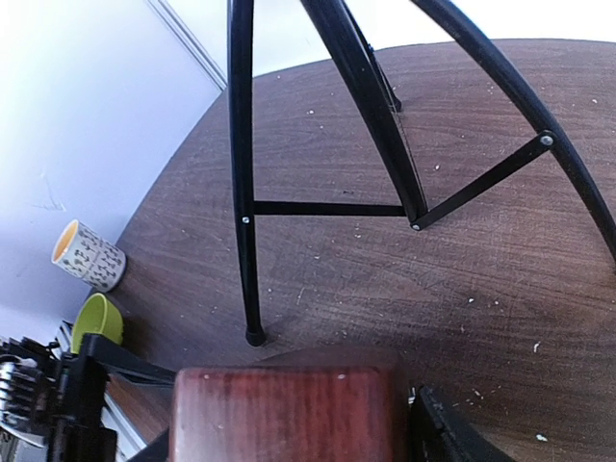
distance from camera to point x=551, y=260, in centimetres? Roughly 21.9 centimetres.
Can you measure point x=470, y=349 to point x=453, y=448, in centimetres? Estimated: 18.3 centimetres.
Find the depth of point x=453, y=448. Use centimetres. 6.2 centimetres, roughly.
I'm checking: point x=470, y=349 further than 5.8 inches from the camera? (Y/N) Y
